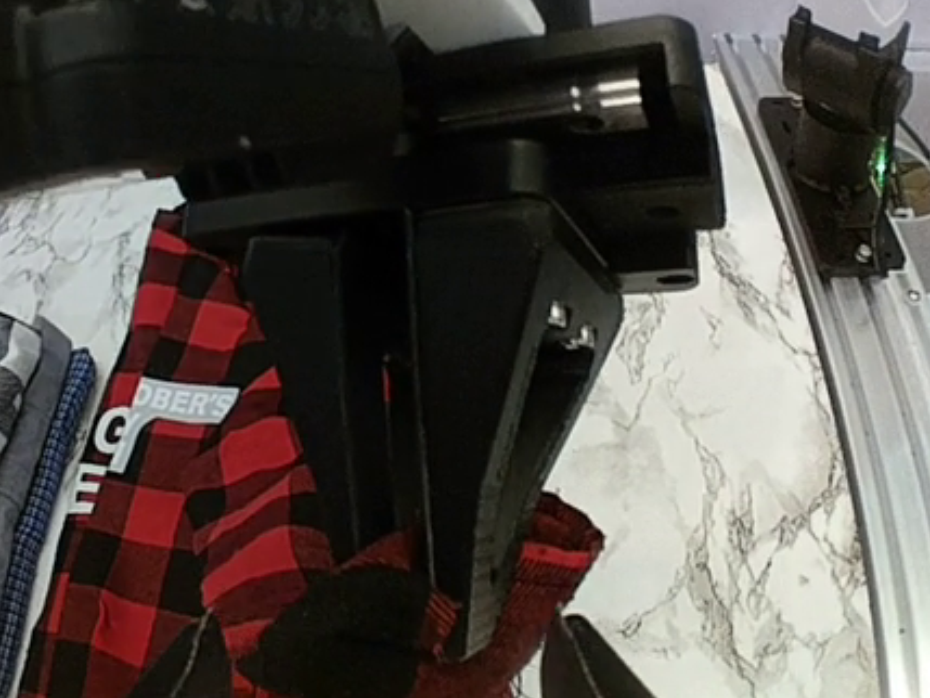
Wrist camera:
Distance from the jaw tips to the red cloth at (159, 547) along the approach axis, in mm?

Approx. 227 millimetres.

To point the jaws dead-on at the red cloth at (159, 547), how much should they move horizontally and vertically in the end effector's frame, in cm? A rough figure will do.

Left by 13 centimetres; down by 22 centimetres.

